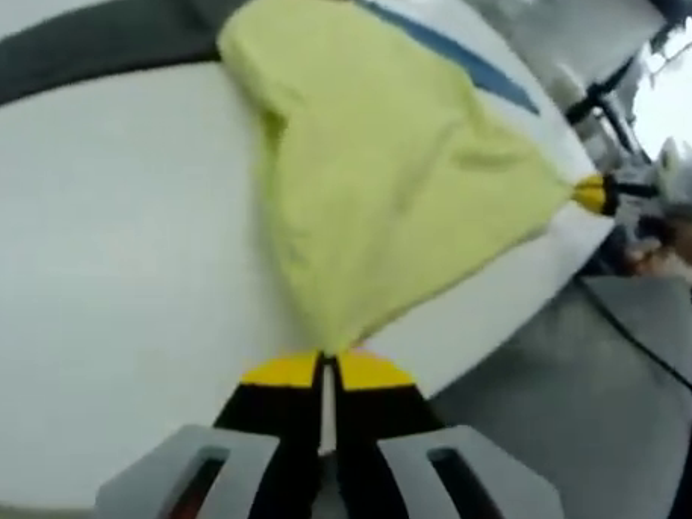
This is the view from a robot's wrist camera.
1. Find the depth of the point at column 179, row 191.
15.6cm
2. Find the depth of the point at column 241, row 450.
6.2cm
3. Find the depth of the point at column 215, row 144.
17.6cm
